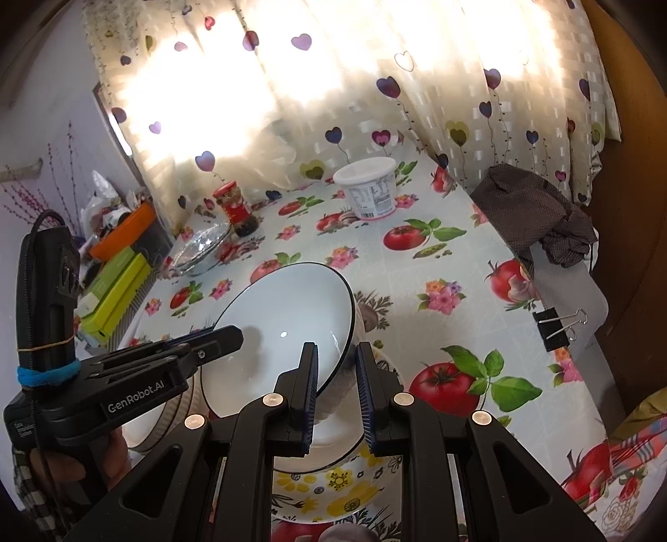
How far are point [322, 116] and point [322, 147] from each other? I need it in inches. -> 3.5 inches
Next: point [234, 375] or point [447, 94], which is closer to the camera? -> Point [234, 375]
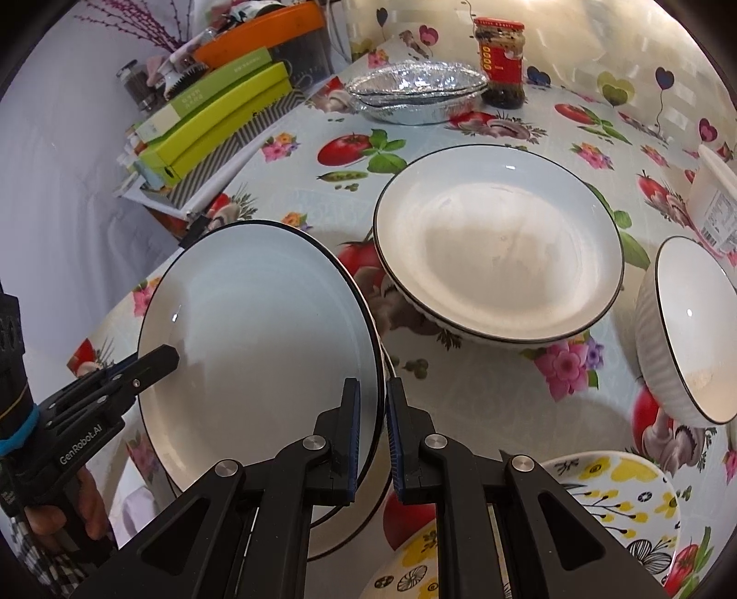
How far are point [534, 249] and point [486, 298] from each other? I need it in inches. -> 2.4 inches
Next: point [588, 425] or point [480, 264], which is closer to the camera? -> Point [588, 425]
